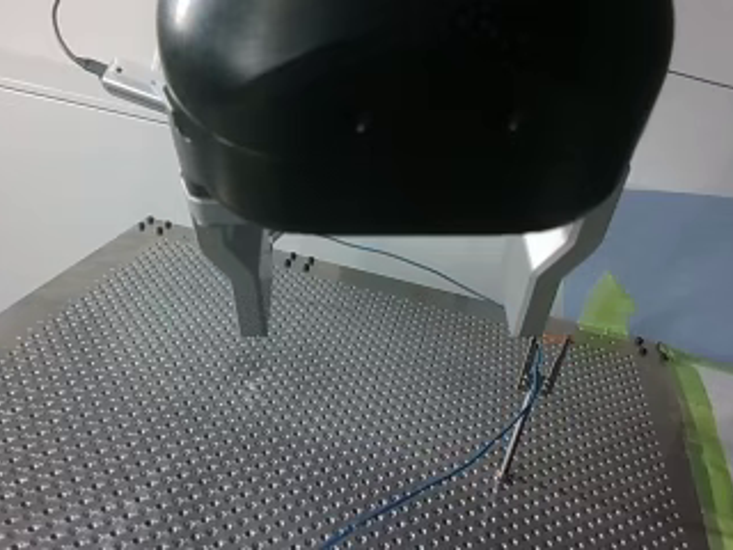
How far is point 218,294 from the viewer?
938 millimetres

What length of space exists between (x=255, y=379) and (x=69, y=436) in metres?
0.208

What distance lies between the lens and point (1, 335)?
29.85 inches

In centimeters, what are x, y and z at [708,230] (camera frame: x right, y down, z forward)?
(63.5, -8.2, 133.1)

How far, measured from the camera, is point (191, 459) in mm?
641

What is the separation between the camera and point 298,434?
70.4 cm

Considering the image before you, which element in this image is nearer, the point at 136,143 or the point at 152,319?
the point at 152,319

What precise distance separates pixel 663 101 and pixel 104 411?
4.254 ft

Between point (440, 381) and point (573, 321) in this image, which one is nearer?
point (440, 381)

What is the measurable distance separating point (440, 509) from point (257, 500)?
0.170 m

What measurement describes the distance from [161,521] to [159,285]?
1.386 feet

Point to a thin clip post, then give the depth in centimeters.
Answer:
[516,438], 68.8 centimeters

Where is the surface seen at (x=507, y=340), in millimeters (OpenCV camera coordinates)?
(195, 91, 971)

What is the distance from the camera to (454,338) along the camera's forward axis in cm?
94.9

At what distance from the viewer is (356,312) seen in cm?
96.0

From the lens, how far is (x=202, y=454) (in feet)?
2.136

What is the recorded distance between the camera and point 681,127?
150.4cm

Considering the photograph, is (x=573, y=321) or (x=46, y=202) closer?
(x=573, y=321)
